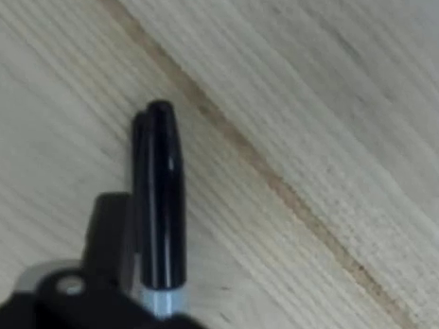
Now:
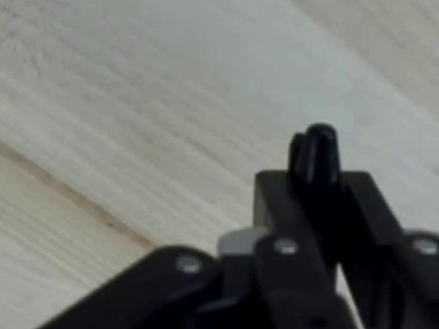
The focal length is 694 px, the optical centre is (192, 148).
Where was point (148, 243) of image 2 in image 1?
[244, 144]
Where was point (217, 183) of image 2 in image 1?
[347, 88]
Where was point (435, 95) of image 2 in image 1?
out of view
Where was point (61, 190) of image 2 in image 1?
[151, 51]
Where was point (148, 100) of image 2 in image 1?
out of view
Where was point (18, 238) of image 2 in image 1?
[85, 100]
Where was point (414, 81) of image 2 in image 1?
out of view
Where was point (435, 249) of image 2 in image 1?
on the gripper
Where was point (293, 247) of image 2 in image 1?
on the gripper
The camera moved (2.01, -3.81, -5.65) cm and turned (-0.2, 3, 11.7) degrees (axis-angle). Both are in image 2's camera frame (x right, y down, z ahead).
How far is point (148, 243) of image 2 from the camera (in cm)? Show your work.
Same point in image 1: (244, 144)
Lens distortion: small
Corrected for the turn = (244, 144) rotated by (0.2, -3, -11.7) degrees = (206, 135)
Shift in y = 135 - 243 = -108 px
Pixels from centre = 135 - 148 = -13 px
Depth = (focal length × move down - pixels from centre × move ahead) / shift = (694 × (-3.81) - (-13) × (-5.65)) / (-108) = (-2644.14 - 73.45) / (-108) = -2717.59 / (-108) = 25.2 cm
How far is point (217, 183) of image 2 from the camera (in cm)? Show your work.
Same point in image 1: (347, 88)
Lens distortion: small
Corrected for the turn = (347, 88) rotated by (0.2, -3, -11.7) degrees = (294, 60)
Shift in y = 60 - 183 = -123 px
Pixels from centre = 60 - 148 = -88 px
Depth = (focal length × move down - pixels from centre × move ahead) / shift = (694 × (-3.81) - (-88) × (-5.65)) / (-123) = (-2644.14 - 497.2) / (-123) = -3141.34 / (-123) = 25.5 cm
